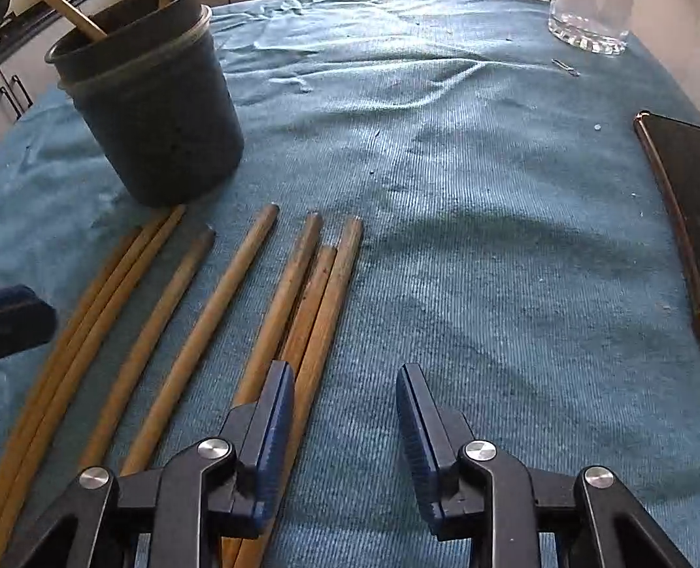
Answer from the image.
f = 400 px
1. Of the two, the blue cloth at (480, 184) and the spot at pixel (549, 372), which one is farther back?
blue cloth at (480, 184)
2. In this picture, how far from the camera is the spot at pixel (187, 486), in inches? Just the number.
2.5
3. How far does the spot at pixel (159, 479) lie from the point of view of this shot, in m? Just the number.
0.069
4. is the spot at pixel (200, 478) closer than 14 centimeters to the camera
yes
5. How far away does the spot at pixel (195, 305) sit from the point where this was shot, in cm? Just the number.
16.1
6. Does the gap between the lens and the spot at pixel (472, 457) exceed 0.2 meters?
no
